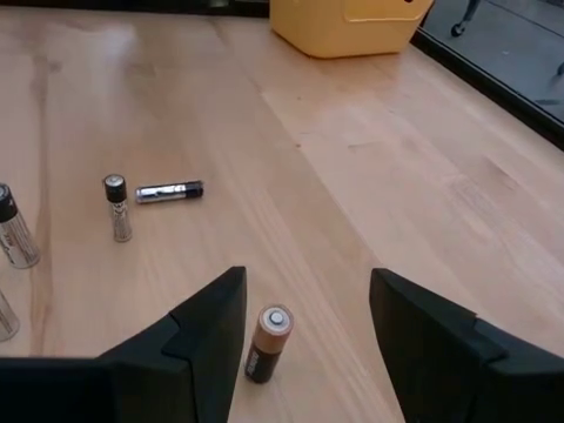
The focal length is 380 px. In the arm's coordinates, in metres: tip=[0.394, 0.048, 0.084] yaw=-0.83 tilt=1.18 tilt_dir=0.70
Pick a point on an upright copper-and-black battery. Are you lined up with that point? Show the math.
Upright copper-and-black battery: at (267, 341)
Where the gripper would land, going straight down: (275, 404)
Offset right in the picture ≈ -0.008 m
Offset up in the picture ≈ 0.009 m
Picture right, in the arm's axes = (cos(yaw), sin(yaw)) = (cos(-0.83), sin(-0.83)) = (0.675, -0.738)
Picture up, in the arm's axes = (-sin(yaw), cos(yaw)) = (0.738, 0.675)
Move = offset right * picture right + offset up * picture up = -0.008 * (0.675, -0.738) + 0.009 * (0.738, 0.675) = (0.001, 0.012) m
Target = tip + move = (0.394, 0.048) + (0.001, 0.012) = (0.395, 0.060) m
Length of the move = sqrt(0.001^2 + 0.012^2) = 0.012 m
Lined up (within 0.02 m)? 0.012 < 0.02, so yes
